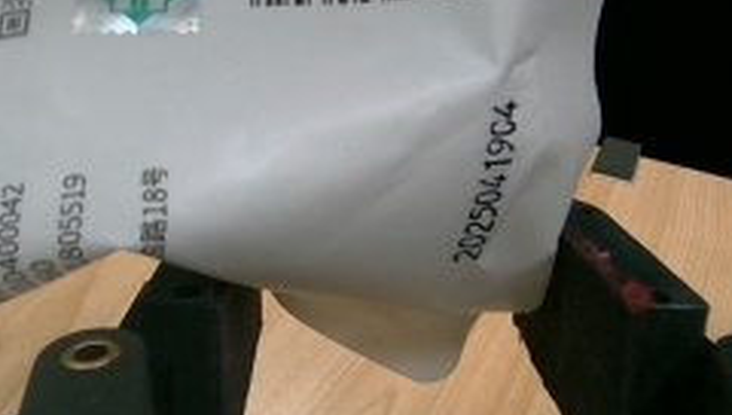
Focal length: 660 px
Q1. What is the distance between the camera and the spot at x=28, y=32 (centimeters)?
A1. 6.1 cm.

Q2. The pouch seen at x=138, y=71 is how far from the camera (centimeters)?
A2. 6.1 cm.

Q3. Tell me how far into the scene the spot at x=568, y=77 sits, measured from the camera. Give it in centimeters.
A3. 6.5 cm.

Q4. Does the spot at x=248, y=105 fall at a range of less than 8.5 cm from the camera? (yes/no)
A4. Yes.

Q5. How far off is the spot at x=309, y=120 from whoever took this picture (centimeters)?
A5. 6.0 cm.

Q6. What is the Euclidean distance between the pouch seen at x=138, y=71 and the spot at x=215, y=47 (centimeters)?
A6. 0.8 cm.

